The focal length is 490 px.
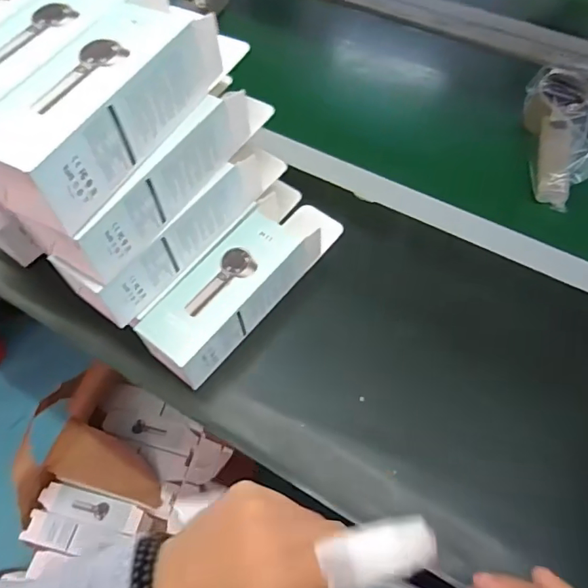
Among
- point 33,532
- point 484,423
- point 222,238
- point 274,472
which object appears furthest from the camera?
point 33,532

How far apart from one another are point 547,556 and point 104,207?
1.553 ft

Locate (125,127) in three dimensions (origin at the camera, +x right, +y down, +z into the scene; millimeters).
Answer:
(-111, -110, 325)

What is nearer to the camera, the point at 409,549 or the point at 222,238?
the point at 409,549

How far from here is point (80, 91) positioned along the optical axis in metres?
0.308

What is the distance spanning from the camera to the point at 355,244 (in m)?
0.530

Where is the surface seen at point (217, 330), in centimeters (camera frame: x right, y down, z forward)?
(-6.6, 3.2, 42.4)

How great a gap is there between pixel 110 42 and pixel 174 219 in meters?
0.133

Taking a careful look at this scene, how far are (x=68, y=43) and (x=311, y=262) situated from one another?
11.08 inches

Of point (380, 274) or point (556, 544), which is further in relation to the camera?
point (380, 274)

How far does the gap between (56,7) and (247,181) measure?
0.640ft

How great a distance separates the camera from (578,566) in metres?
0.420

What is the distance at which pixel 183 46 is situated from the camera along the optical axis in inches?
13.69

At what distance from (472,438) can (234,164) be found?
37.1 centimetres

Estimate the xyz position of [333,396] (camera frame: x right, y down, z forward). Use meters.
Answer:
(0.043, 0.112, 0.541)

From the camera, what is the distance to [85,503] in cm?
102.9

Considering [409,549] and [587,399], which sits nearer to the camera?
[409,549]

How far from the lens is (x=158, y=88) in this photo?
1.110 feet

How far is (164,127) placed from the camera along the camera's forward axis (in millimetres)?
360

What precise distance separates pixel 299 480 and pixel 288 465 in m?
0.016

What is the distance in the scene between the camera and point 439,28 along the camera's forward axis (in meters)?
0.803

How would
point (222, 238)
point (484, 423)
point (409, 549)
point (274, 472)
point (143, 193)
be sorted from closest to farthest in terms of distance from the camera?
point (409, 549) → point (143, 193) → point (274, 472) → point (222, 238) → point (484, 423)

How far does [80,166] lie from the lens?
304mm
